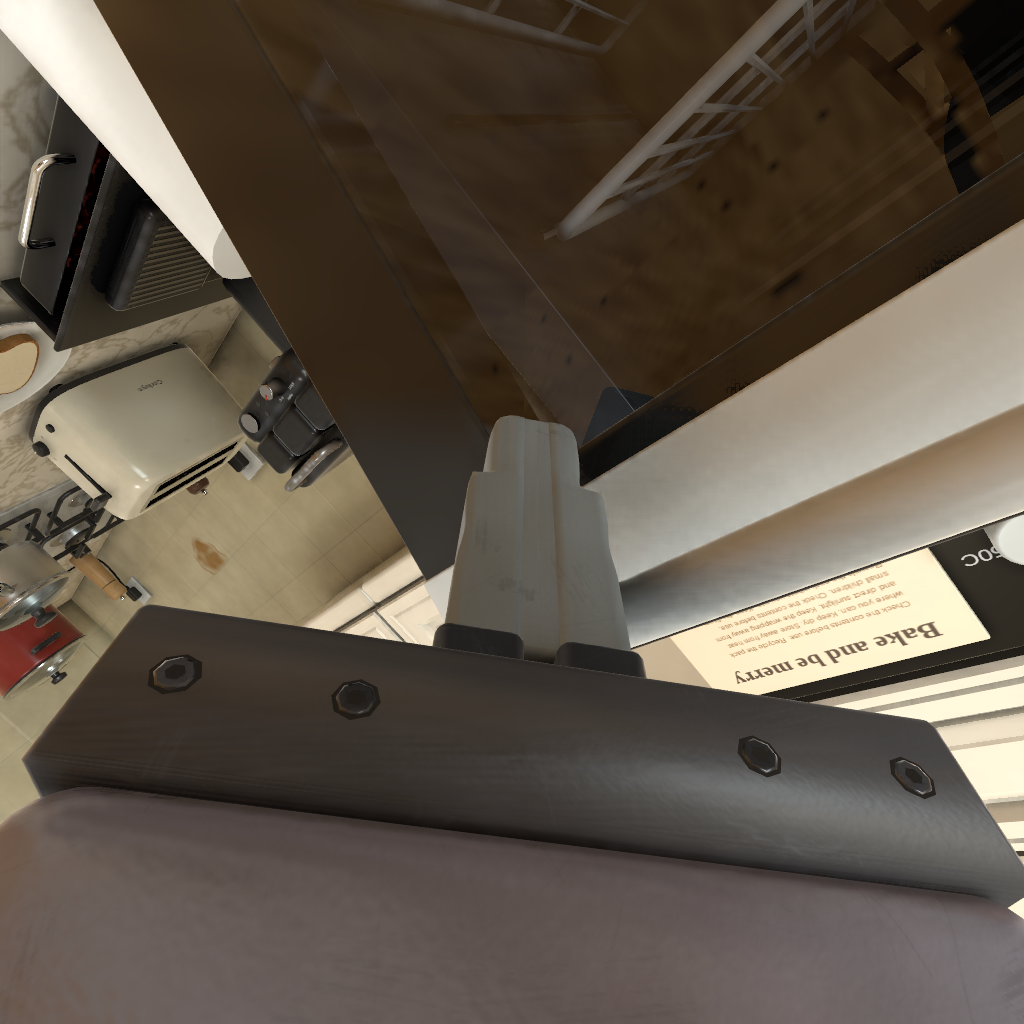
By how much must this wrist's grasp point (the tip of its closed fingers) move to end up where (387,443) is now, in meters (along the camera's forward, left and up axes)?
(0.057, 0.048, 0.013)

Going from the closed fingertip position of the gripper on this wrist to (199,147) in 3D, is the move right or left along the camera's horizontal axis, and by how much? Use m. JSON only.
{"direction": "left", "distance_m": 0.120}

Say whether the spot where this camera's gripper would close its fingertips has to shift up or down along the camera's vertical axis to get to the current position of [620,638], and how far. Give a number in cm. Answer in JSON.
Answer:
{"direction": "down", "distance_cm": 3.0}

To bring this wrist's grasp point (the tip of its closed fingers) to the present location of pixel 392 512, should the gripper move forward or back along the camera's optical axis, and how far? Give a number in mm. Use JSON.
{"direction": "forward", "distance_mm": 66}

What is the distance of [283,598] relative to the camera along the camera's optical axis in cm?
157.0

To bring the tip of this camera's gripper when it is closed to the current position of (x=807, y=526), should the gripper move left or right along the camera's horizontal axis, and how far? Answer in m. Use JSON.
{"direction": "right", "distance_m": 0.046}

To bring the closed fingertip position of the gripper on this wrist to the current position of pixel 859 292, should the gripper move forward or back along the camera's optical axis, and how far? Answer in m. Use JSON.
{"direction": "back", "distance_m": 0.033}

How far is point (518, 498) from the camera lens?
11.3cm

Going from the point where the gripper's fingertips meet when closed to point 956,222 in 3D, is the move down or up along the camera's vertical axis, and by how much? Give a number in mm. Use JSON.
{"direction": "up", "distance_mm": 42}

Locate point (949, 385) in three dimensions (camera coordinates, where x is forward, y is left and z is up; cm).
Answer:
(11.5, -8.5, 2.5)

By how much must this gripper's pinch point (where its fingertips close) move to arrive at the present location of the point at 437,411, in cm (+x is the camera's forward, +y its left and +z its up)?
(3.9, 2.8, 2.1)

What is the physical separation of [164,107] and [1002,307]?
27.7 centimetres

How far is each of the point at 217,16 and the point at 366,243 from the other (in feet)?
0.311

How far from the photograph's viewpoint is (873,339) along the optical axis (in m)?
0.120

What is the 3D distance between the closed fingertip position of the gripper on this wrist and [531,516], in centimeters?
4.4

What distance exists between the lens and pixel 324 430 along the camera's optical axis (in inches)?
24.00

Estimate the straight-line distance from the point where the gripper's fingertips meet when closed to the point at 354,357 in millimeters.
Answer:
90

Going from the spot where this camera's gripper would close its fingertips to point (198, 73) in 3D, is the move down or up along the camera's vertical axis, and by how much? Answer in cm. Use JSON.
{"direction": "up", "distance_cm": 14.4}

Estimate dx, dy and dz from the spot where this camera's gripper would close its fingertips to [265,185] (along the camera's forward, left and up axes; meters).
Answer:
(0.054, 0.090, 0.103)
